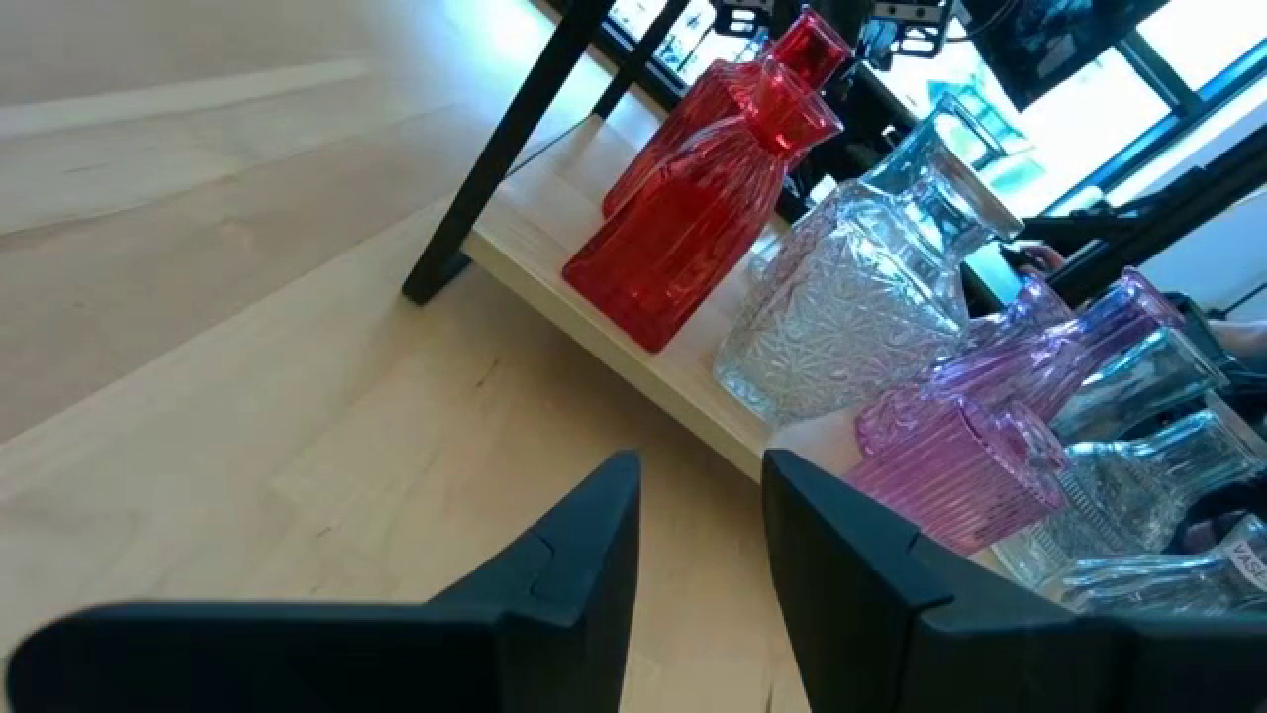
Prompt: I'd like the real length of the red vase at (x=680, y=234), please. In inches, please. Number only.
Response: 4.4

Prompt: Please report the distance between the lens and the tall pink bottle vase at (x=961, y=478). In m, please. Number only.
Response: 0.264

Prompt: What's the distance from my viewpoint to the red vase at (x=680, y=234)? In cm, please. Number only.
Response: 24.3

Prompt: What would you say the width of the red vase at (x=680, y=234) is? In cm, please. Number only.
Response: 4.6

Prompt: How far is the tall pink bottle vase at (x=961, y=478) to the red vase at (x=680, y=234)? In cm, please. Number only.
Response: 15.4

